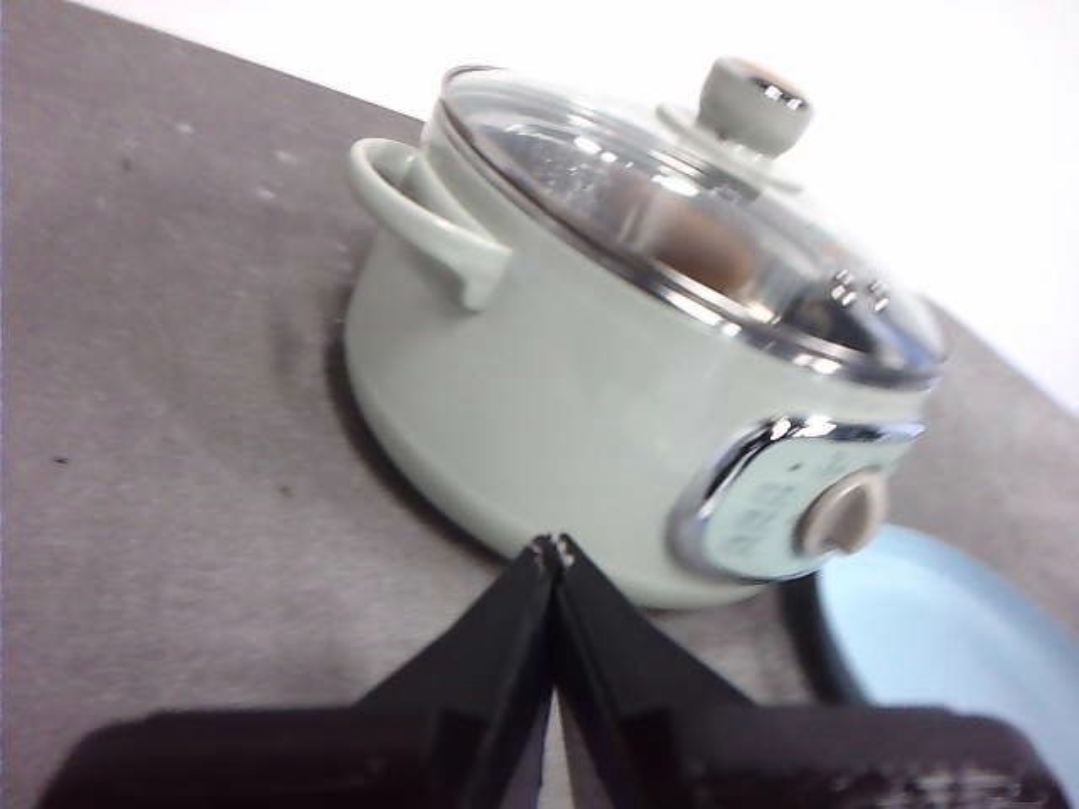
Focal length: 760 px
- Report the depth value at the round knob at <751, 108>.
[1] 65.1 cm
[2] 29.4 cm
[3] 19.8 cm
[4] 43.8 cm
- 2
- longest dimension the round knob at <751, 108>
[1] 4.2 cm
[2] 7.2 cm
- 1
